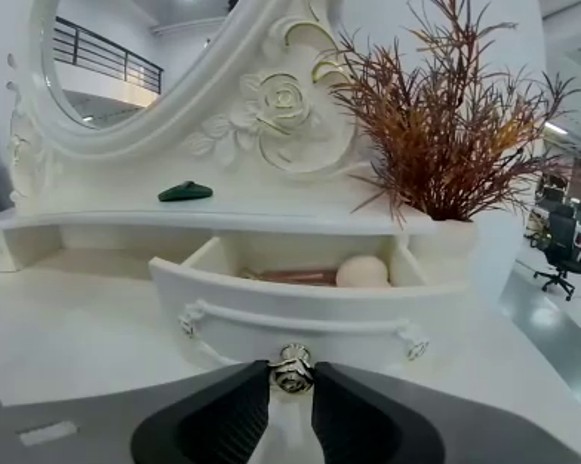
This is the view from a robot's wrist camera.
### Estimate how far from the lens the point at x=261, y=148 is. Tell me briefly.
About 0.256 m from the camera.

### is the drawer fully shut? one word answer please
no

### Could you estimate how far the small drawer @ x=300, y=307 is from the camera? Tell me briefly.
0.104 m from the camera.

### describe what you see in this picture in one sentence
a black gripper is at the ornate knob of an open drawer on a white dressing table, with a mirror, a green hair clip and a reddish-brown plant behind it.

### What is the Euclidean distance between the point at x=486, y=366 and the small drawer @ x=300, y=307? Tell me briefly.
Roughly 0.160 m in a straight line.

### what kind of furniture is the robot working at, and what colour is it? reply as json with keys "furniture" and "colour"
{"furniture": "dressing table", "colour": "white"}

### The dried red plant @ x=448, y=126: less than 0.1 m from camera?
No

